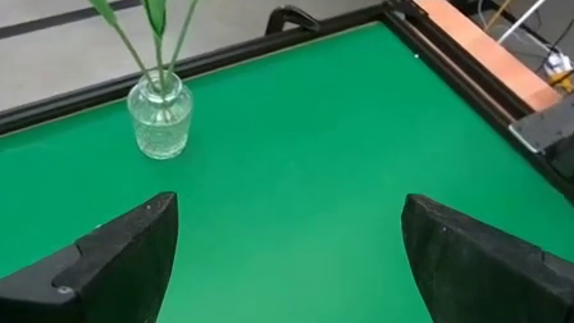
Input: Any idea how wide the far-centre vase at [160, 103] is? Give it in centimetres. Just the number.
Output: 6.4
